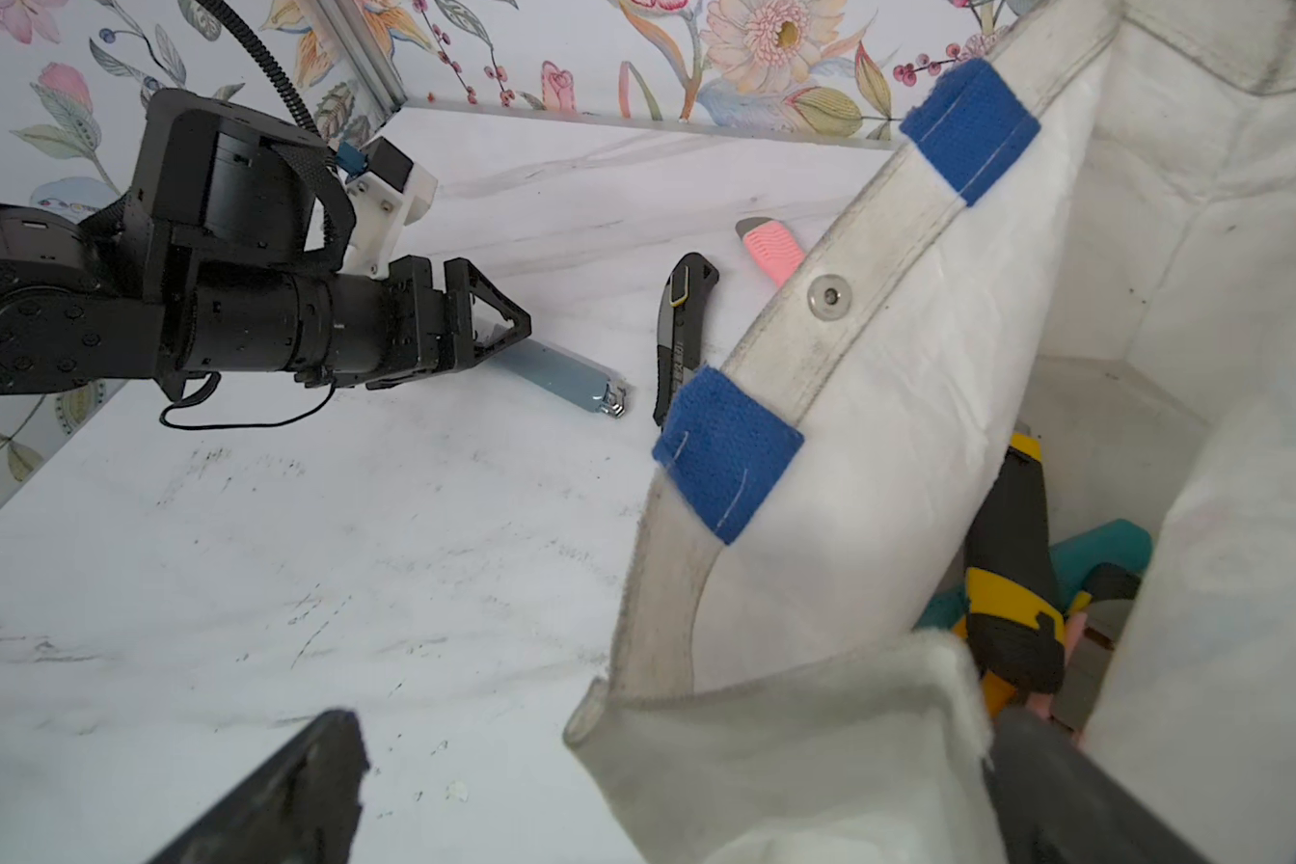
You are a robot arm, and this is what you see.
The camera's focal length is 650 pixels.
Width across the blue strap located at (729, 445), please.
35 mm
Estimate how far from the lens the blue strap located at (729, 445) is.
181 mm
